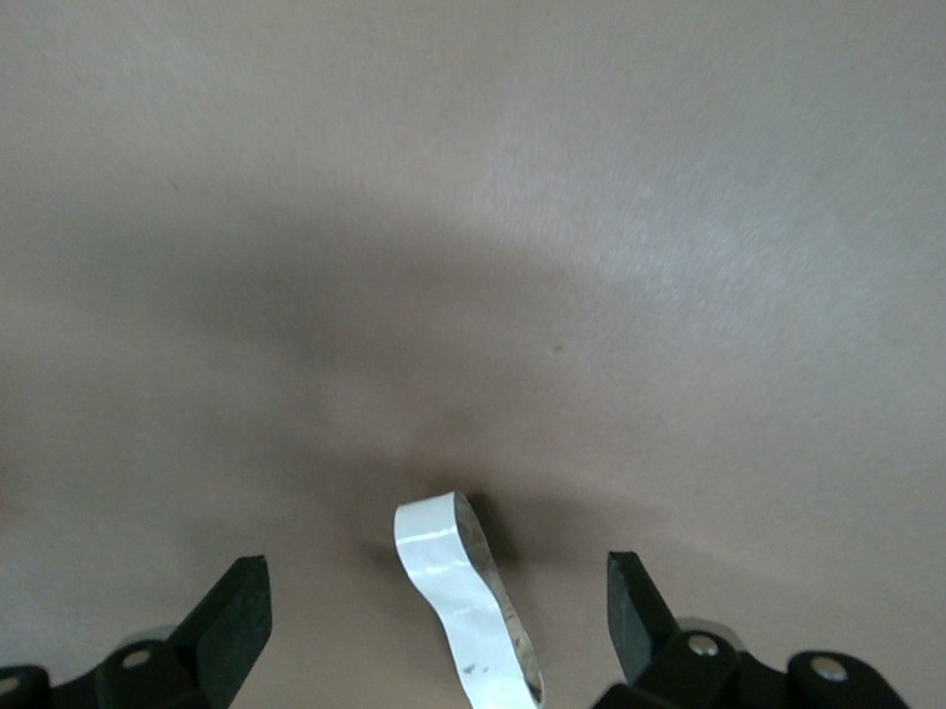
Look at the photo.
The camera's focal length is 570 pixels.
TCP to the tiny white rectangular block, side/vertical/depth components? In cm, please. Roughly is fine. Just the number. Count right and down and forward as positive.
1, 0, -1
